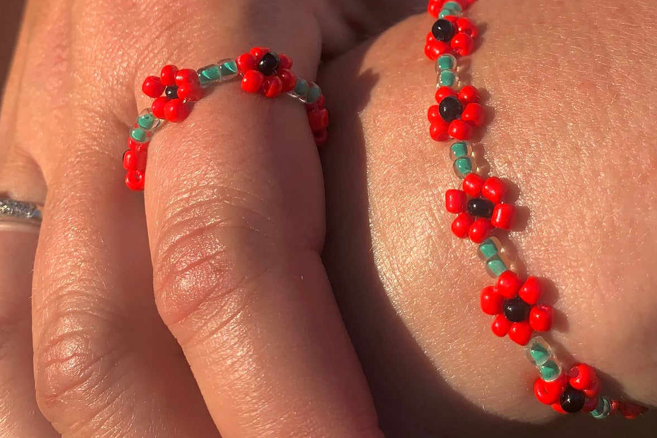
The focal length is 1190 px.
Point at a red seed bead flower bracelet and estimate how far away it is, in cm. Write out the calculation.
Location: (499, 217)
Opposite edges: (427, 5), (564, 412)
Size in the image = √((564 − 427)² + (412 − 5)²) = 429 px
Physical size ≈ 5.1 cm
Distance = focal length × physical size / size in the image = 1190 × 5.1 / 429 = 14.1 cm
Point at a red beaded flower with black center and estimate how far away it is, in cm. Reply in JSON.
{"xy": [478, 208], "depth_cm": 14.0}
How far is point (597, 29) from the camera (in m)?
0.143
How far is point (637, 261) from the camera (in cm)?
13.4
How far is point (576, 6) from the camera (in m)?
0.147
